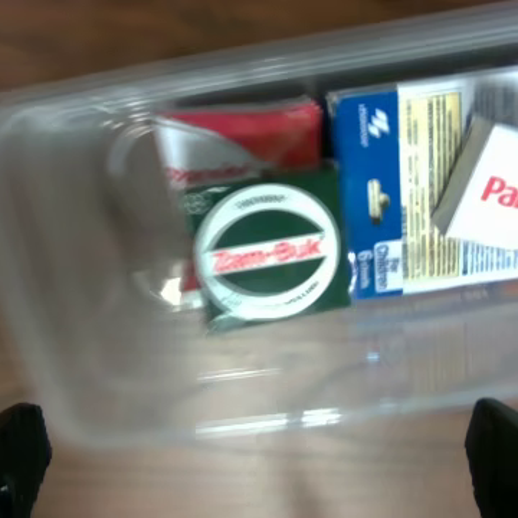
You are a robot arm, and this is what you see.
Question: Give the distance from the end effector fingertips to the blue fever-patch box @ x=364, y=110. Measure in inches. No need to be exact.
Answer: 6

